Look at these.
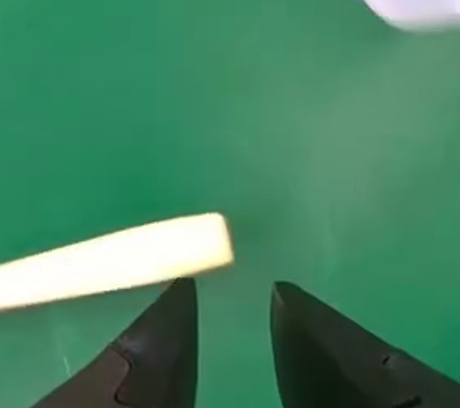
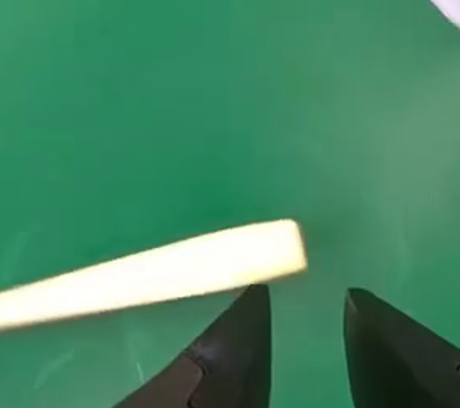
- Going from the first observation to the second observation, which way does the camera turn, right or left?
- Left
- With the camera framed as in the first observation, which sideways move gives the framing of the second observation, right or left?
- Left
